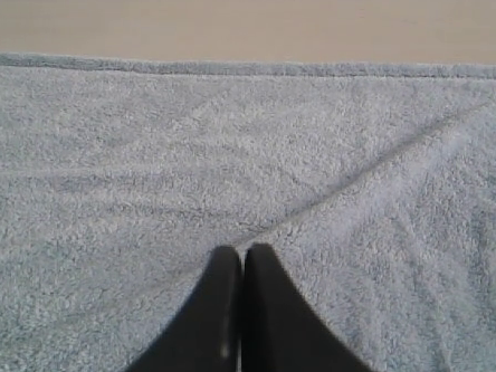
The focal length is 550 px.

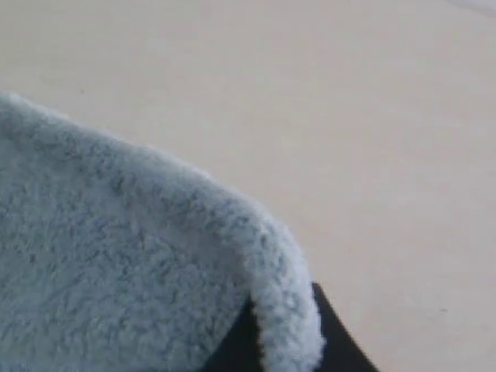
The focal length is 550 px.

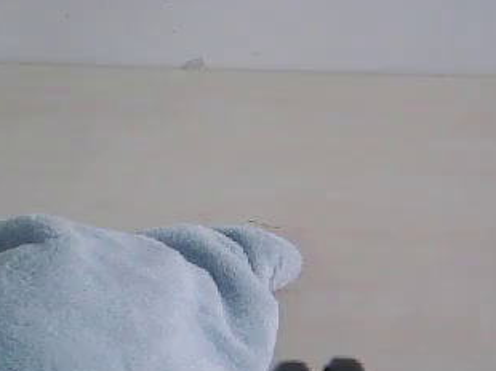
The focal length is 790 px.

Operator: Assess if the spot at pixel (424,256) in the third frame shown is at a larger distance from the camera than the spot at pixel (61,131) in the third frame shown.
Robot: no
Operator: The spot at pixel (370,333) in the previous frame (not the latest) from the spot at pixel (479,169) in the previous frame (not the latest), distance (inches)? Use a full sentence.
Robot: The spot at pixel (370,333) in the previous frame (not the latest) and the spot at pixel (479,169) in the previous frame (not the latest) sit about 6.7 inches from each other.
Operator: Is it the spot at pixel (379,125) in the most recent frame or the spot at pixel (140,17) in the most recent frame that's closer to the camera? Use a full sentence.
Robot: Of the spot at pixel (379,125) in the most recent frame and the spot at pixel (140,17) in the most recent frame, the one in front from the camera's view is the spot at pixel (379,125) in the most recent frame.
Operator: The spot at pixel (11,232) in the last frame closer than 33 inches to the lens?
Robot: yes
